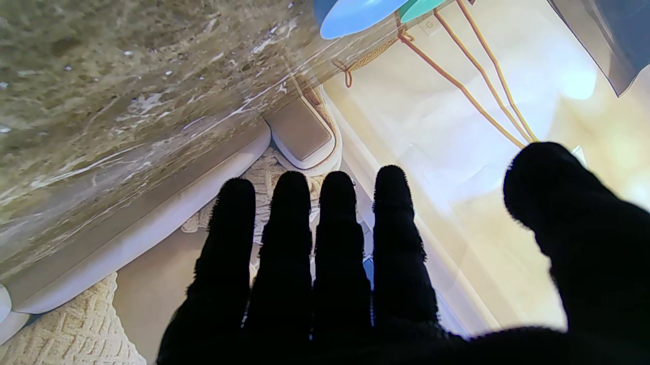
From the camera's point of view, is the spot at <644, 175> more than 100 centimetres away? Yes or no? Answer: No.
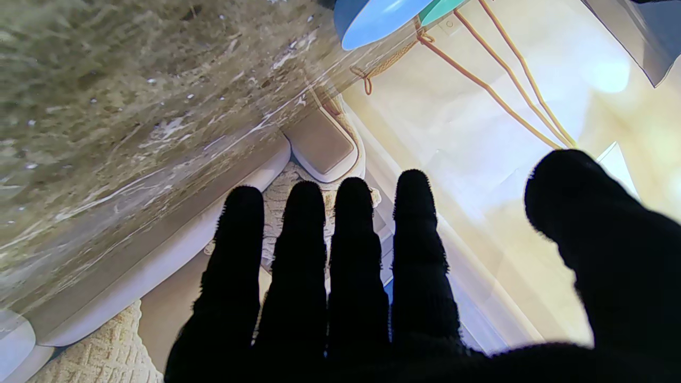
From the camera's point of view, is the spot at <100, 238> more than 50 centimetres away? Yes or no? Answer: No.
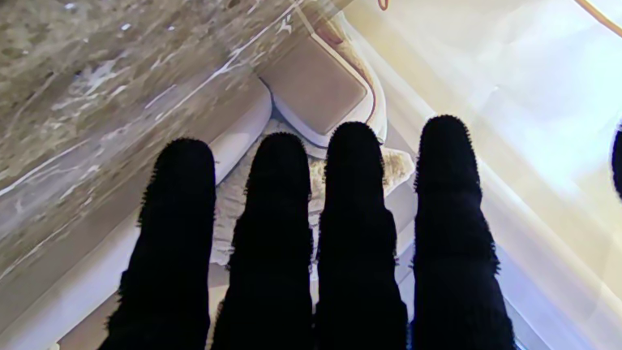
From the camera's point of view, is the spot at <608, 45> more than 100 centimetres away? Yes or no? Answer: No.
